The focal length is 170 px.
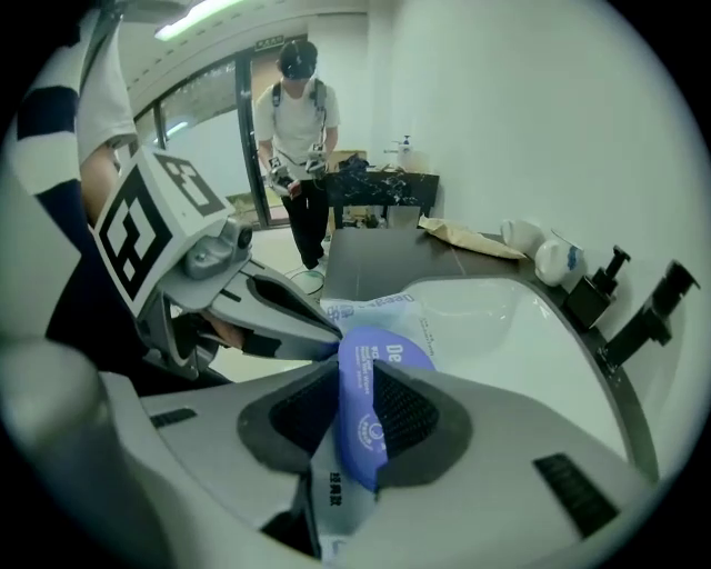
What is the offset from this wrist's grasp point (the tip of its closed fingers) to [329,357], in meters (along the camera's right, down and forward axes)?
(-0.016, 0.012, 0.029)

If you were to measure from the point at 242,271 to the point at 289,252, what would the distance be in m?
1.806

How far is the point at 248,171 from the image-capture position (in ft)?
5.795

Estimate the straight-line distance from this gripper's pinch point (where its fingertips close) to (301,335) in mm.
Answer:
36

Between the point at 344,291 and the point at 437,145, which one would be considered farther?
the point at 437,145

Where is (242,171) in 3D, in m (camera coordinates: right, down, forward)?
(-1.554, -1.495, 1.792)

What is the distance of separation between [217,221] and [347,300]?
0.156m

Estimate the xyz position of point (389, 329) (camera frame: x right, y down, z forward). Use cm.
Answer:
(2.9, 4.2, 14.1)

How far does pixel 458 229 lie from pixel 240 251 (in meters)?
0.374

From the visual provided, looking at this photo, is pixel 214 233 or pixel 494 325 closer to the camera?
pixel 214 233

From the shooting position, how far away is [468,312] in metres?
0.219

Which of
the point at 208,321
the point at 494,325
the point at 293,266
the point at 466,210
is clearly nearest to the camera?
the point at 208,321

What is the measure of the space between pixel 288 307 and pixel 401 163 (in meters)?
1.065

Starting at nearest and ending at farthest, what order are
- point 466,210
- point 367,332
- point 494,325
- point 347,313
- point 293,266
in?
point 367,332, point 347,313, point 494,325, point 466,210, point 293,266

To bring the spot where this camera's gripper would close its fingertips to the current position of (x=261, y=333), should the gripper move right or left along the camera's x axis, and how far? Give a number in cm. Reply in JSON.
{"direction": "left", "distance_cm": 5.4}

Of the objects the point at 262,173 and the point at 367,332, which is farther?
the point at 262,173

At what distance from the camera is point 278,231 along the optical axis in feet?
7.284

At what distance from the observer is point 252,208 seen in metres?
2.156

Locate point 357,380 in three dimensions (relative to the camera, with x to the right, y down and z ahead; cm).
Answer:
(0.1, 7.4, 11.4)

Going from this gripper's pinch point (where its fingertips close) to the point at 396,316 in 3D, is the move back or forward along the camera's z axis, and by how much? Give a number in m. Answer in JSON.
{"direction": "forward", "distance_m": 0.045}

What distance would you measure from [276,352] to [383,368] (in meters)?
0.077

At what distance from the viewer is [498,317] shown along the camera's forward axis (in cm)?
21.5

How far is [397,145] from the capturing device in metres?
0.898

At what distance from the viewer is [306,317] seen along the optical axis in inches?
5.75

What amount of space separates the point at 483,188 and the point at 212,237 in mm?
662

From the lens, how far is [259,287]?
0.135 m

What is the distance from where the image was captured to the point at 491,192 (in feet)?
1.292
